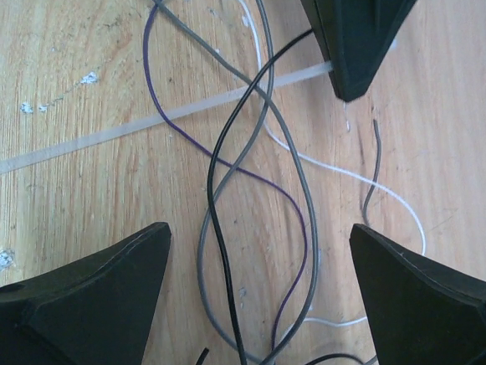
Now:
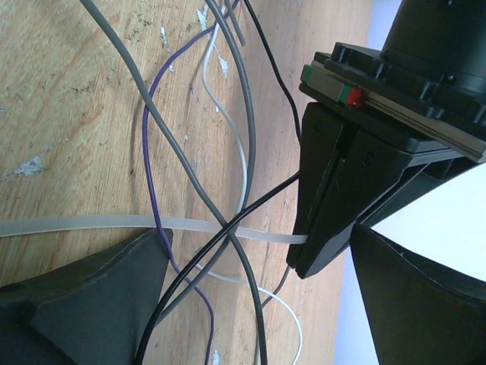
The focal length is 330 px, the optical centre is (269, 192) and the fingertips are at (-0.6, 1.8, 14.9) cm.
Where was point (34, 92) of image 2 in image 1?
[79, 31]
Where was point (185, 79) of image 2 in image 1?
[202, 4]
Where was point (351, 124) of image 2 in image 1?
out of view
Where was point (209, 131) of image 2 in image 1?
[243, 43]
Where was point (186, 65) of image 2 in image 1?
out of view
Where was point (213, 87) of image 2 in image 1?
[235, 6]
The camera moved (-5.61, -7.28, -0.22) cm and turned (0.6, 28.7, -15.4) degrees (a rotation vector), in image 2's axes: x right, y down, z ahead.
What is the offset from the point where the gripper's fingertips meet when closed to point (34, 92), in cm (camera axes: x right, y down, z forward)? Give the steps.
Same point in image 1: (79, 31)
Lens distortion: small
Corrected for the turn = (79, 31) rotated by (-0.6, -28.7, 15.4) degrees = (-162, -154)
Shift in y = -154 - 92 = -246 px
Pixels from centre = -154 - 192 = -346 px
Depth = (focal length × move down - pixels from centre × move ahead) / shift = (330 × (-7.28) - (-346) × (-0.22)) / (-246) = (-2402.4 - 76.12) / (-246) = -2478.52 / (-246) = 10.1 cm
Right of the camera = (x - centre x) × depth / focal length = (34 - 269) × 10.1 / 330 = -7.2 cm
Down from the camera = (y - centre y) × depth / focal length = (92 - 192) × 10.1 / 330 = -3.1 cm
From the fingertips = (right, down, depth) - fingertips = (-7.2, -3.1, 10.1) - (-0.6, 1.8, 14.9) = (-6.6, -4.9, -4.8) cm
Between the fingers? no
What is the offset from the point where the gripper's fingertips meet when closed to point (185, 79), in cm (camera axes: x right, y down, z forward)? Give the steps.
Same point in image 1: (202, 4)
Lens distortion: small
Corrected for the turn = (202, 4) rotated by (-0.6, -28.7, 15.4) degrees = (68, -71)
Shift in y = -71 - 79 = -150 px
Pixels from centre = -71 - 192 = -263 px
Depth = (focal length × move down - pixels from centre × move ahead) / shift = (330 × (-7.28) - (-263) × (-0.22)) / (-150) = (-2402.4 - 57.86) / (-150) = -2460.26 / (-150) = 16.4 cm
Right of the camera = (x - centre x) × depth / focal length = (185 - 269) × 16.4 / 330 = -4.2 cm
Down from the camera = (y - centre y) × depth / focal length = (79 - 192) × 16.4 / 330 = -5.6 cm
From the fingertips = (right, down, depth) - fingertips = (-4.2, -5.6, 16.4) - (-0.6, 1.8, 14.9) = (-3.6, -7.4, 1.5) cm
Between the fingers? no
